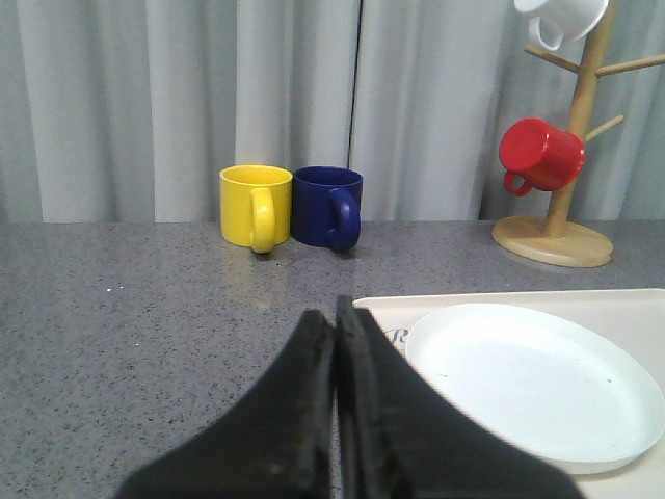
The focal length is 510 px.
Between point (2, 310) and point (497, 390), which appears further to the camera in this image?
point (2, 310)

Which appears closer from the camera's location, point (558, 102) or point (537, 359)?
point (537, 359)

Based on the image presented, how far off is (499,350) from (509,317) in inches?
1.66

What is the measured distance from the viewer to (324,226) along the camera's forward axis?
0.62 metres

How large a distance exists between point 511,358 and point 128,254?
0.42 metres

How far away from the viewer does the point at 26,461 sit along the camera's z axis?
309mm

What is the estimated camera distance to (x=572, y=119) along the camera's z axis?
24.28 inches

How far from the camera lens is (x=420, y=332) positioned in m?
0.44

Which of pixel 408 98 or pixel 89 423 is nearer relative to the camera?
pixel 89 423

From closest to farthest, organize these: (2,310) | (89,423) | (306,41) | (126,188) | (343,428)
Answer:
(343,428) < (89,423) < (2,310) < (306,41) < (126,188)

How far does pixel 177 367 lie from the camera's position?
398mm

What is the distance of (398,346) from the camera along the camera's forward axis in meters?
0.44

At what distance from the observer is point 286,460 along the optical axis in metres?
0.06

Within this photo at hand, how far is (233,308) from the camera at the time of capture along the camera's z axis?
48.5 centimetres

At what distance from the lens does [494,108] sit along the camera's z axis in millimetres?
680

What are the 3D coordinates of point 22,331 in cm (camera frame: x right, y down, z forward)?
(-26.3, 8.8, 43.4)

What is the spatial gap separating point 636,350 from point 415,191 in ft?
1.16

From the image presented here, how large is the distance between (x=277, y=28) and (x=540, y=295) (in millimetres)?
426

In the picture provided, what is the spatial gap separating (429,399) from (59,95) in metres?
0.65

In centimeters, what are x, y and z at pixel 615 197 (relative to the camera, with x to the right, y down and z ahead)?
(42.5, -4.4, 77.5)

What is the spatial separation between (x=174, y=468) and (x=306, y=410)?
0.02m

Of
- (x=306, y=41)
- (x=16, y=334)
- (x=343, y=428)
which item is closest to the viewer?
(x=343, y=428)

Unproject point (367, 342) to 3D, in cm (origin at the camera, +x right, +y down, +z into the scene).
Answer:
(0.7, 2.3, 9.9)
